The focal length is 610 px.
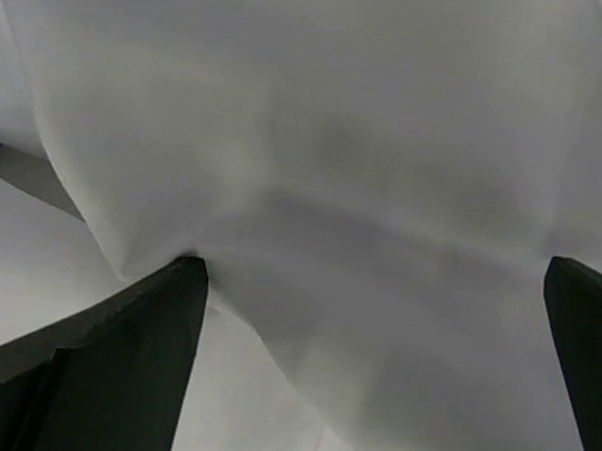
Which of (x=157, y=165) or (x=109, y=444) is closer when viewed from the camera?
(x=109, y=444)

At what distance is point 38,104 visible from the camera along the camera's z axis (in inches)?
6.00

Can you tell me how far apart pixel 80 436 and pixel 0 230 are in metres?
0.091

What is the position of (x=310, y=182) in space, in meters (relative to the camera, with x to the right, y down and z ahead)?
(0.003, -0.011, 0.156)

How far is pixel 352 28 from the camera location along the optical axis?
0.478 feet

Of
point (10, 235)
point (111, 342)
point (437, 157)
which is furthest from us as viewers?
point (10, 235)

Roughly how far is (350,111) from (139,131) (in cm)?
5.2

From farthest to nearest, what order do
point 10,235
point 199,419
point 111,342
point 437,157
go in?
1. point 199,419
2. point 10,235
3. point 437,157
4. point 111,342

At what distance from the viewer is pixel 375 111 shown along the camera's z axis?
0.486 ft

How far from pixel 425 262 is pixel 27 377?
0.099m

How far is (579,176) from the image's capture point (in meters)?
0.142

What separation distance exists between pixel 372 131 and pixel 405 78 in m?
0.015

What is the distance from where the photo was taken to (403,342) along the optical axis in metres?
0.156

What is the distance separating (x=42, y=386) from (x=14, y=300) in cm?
9.4

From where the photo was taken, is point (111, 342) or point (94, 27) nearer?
point (111, 342)

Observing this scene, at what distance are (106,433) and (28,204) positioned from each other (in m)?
0.088

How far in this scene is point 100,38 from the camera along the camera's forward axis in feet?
0.491

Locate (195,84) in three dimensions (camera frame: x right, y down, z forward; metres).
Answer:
(-0.026, -0.035, 0.152)

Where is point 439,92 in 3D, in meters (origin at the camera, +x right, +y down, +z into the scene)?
(0.034, -0.033, 0.145)

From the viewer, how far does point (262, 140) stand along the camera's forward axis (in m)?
0.155

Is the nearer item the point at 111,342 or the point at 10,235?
the point at 111,342

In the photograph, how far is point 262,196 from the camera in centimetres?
15.7

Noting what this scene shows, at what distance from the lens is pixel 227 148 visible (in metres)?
0.156
